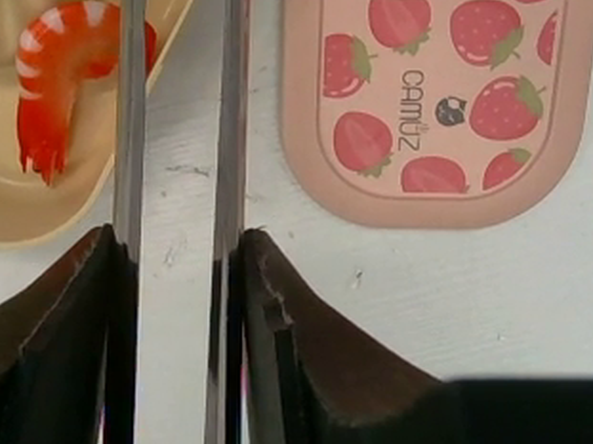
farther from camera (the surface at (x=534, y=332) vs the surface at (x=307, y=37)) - the surface at (x=534, y=332)
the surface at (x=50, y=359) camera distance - 3.4 inches
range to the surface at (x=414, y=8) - 9.6 inches
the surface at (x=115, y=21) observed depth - 8.7 inches
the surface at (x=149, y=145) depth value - 10.5 inches
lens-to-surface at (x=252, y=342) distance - 4.6 inches
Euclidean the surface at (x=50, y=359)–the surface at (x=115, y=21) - 6.2 inches
